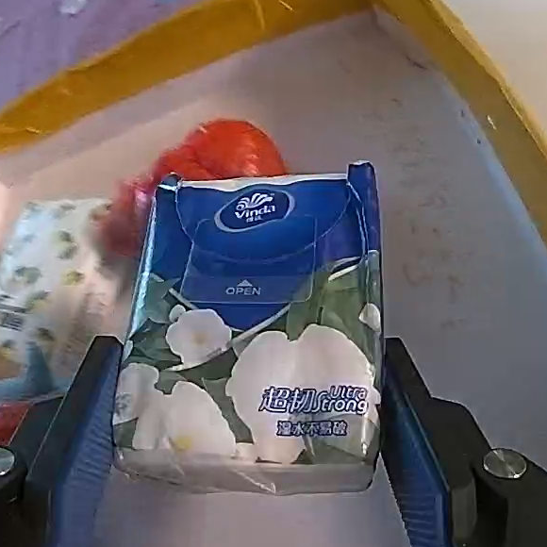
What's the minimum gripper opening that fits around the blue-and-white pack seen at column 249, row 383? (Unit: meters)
0.050 meters.
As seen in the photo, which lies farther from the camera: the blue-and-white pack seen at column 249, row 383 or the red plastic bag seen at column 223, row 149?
The red plastic bag.
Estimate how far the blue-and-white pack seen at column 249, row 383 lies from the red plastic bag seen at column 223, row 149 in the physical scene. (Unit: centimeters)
11.3 centimeters.
